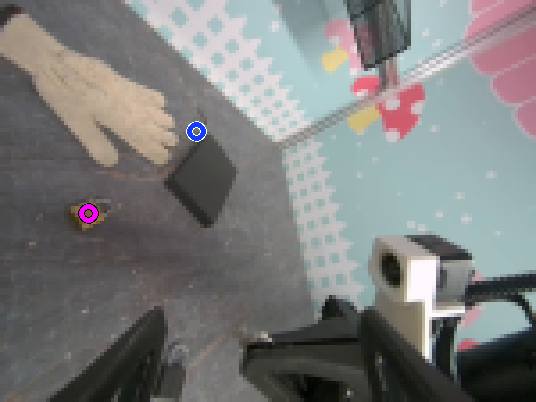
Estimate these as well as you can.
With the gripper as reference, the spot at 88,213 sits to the left.
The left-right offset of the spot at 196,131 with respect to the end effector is 5.0 inches left.
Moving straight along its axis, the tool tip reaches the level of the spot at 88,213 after 5.9 inches.
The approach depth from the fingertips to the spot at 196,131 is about 16.0 inches.
